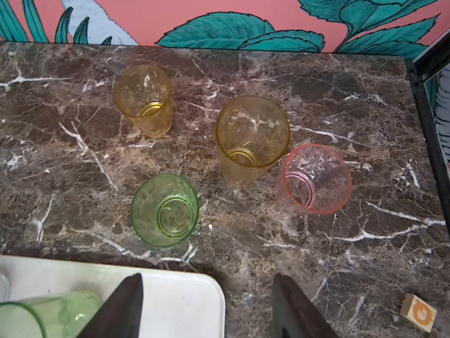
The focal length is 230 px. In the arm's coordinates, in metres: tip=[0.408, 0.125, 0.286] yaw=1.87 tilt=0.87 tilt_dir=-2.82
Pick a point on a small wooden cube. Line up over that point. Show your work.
Small wooden cube: pixel (418, 311)
Where the gripper would land: (211, 268)
Error right in the image ≈ 0.272 m
Error up in the image ≈ -0.046 m
Image right, in the arm's axes = (cos(yaw), sin(yaw)) = (cos(1.87), sin(1.87)) = (-0.295, 0.956)
Image up, in the arm's axes = (-sin(yaw), cos(yaw)) = (-0.956, -0.295)
Move = error right × image right + error up × image up = 0.272 × (-0.295, 0.956) + (-0.046) × (-0.956, -0.295) = (-0.036, 0.274) m
Goal = tip + move = (0.408, 0.125) + (-0.036, 0.274) = (0.372, 0.399) m
Length of the move = √((-0.036)² + 0.274²) = 0.276 m
Lined up before moving (within 0.02 m)? 0.276 ≥ 0.02, so no
